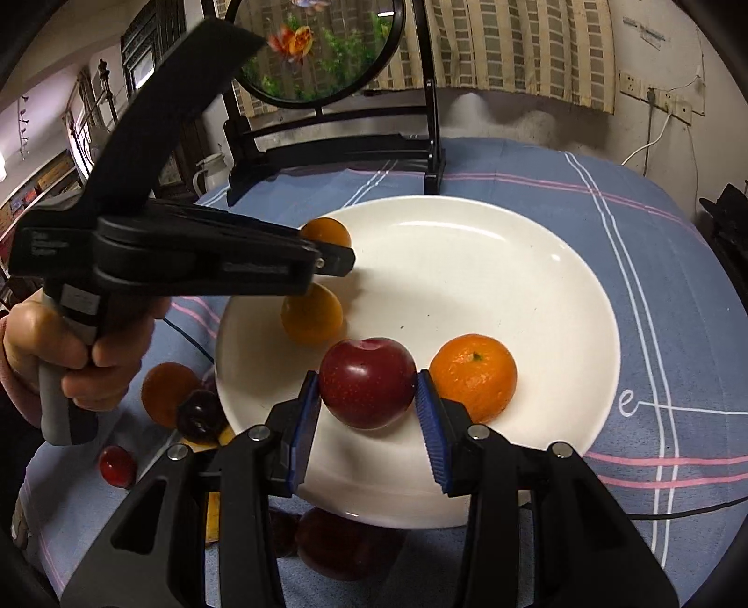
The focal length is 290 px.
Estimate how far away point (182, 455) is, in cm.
6.1
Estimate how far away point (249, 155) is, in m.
0.447
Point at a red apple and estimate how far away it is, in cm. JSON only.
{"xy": [368, 382], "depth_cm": 10.6}
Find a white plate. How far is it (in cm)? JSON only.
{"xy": [538, 290], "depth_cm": 18.3}
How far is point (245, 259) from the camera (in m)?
0.085
